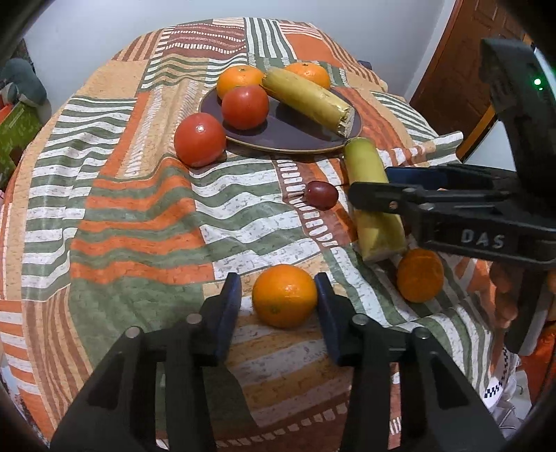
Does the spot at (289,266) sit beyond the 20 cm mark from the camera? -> no
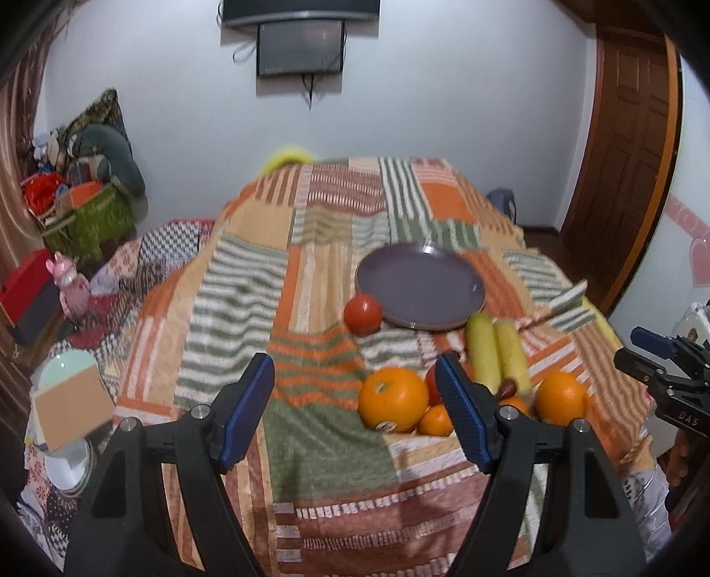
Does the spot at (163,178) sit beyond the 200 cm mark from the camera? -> no
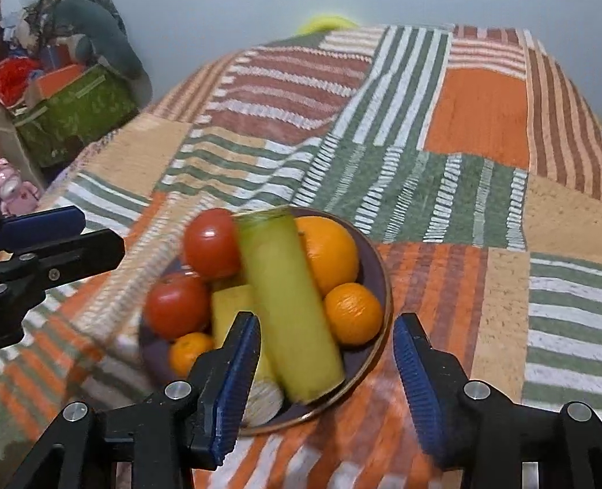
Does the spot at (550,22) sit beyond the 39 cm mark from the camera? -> yes
